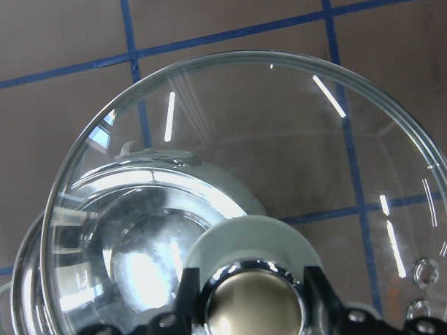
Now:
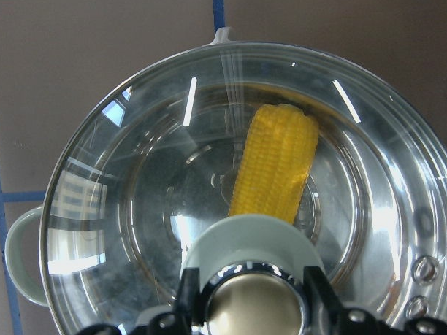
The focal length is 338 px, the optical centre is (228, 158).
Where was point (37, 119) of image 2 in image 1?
[15, 209]
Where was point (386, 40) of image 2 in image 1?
[268, 122]
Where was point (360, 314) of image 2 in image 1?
on the gripper
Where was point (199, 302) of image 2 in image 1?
on the gripper
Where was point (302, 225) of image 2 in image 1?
hidden
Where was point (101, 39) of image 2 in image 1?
[59, 144]
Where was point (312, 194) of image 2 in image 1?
hidden
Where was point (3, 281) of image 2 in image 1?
out of view
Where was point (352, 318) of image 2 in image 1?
on the gripper
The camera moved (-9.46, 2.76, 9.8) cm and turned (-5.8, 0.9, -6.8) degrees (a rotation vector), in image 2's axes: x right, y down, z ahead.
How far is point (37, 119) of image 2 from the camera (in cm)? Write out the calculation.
In image 1: (15, 209)
Lens distortion: small
With the camera's turn undone = (15, 209) rotated by (5.8, -0.9, 6.8) degrees = (6, 149)
Parallax in x = 6 − 37 = -31 px
Pixels from centre = 6 − 228 = -222 px
Depth = (focal length × move right − pixels from centre × move ahead) ÷ parallax = (338 × (-9.46) − (-222) × 9.8) ÷ (-31) = (-3197.48 − (-2175.6)) ÷ (-31) = -1021.88 ÷ (-31) = 33.0 cm
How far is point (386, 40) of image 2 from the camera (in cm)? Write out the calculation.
In image 1: (268, 122)
Lens distortion: small
With the camera's turn undone = (268, 122) rotated by (5.8, -0.9, 6.8) degrees = (269, 92)
Parallax in x = 269 − 386 = -117 px
Pixels from centre = 269 − 228 = 41 px
Depth = (focal length × move right − pixels from centre × move ahead) ÷ parallax = (338 × (-9.46) − 41 × 9.8) ÷ (-117) = (-3197.48 − 401.8) ÷ (-117) = -3599.28 ÷ (-117) = 30.8 cm
